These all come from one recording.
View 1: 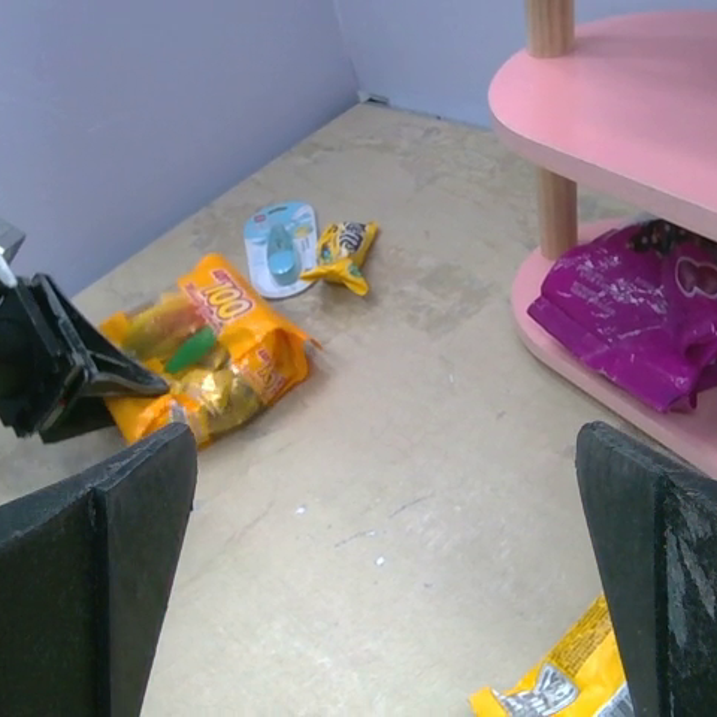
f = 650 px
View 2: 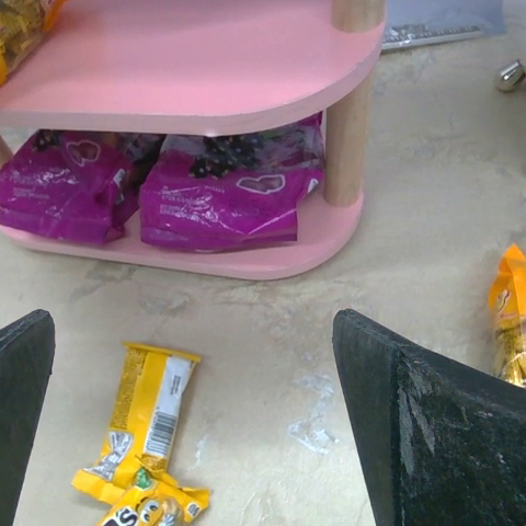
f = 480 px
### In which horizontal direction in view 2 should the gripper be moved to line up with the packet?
Left.

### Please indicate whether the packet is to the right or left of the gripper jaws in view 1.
Left.

